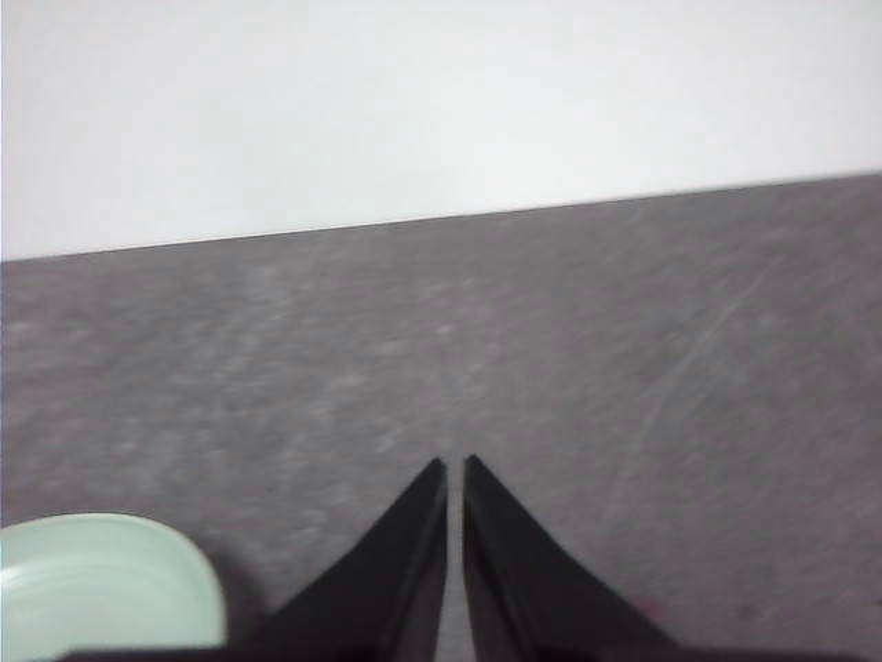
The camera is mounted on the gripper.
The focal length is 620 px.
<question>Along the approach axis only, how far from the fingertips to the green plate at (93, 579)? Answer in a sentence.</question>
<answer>The remaining forward travel before the fingers are even with the green plate at (93, 579) is 4.8 in.</answer>
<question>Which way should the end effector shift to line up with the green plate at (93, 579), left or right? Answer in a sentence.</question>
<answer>In this image, the green plate at (93, 579) sits on the gripper's left.</answer>
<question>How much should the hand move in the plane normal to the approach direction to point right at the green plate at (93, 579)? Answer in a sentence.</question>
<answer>The in-plane displacement from the gripper axis to the green plate at (93, 579) amounts to 6.5 in left and 5.5 in down.</answer>
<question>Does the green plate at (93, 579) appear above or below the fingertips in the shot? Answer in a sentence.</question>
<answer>In the shot, the green plate at (93, 579) is below the fingertips.</answer>
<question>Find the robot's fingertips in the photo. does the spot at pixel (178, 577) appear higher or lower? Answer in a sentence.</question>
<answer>The spot at pixel (178, 577) is lower in the photo.</answer>
